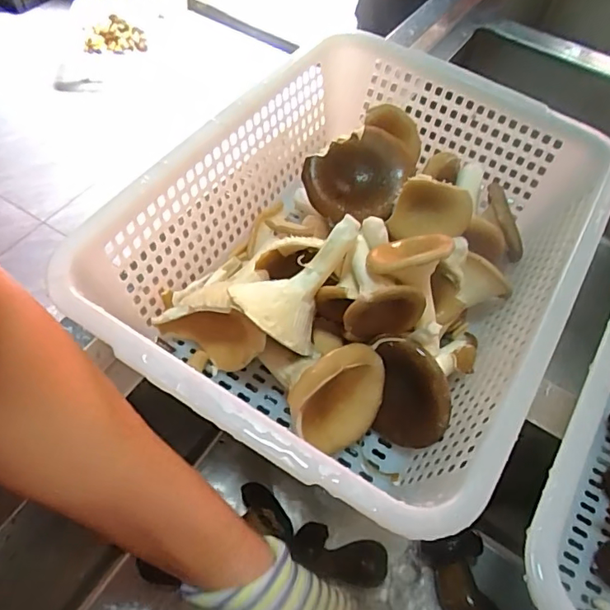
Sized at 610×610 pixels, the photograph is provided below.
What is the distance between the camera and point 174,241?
0.426 m

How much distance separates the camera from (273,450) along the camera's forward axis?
0.925 ft

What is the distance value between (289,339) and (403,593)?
0.372 meters

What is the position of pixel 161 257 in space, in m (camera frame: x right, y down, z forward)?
(-0.113, -0.038, 0.418)

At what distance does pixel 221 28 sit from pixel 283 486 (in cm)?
211.3

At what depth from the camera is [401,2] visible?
102.0cm

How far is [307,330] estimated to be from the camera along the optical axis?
384 mm

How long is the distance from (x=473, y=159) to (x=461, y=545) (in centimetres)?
40.7

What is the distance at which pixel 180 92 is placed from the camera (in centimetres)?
226.2

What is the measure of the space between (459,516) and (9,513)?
302mm

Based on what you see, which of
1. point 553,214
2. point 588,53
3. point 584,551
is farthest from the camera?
point 588,53

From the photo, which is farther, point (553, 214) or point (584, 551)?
point (553, 214)

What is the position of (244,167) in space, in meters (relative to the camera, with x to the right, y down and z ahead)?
(-0.054, -0.122, 0.469)

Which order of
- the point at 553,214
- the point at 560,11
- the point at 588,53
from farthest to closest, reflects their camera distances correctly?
the point at 560,11
the point at 588,53
the point at 553,214

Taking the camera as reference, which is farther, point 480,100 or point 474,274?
point 480,100

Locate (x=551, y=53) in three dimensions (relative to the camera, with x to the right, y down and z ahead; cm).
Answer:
(31.8, -32.3, 67.4)

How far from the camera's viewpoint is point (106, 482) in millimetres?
292

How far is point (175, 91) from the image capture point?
7.391 ft

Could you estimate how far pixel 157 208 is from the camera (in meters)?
0.394

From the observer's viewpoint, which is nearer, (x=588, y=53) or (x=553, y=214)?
(x=553, y=214)

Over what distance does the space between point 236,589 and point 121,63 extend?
2.134 m

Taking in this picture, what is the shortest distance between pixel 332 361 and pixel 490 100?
0.977 feet

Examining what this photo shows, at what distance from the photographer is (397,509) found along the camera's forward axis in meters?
0.265
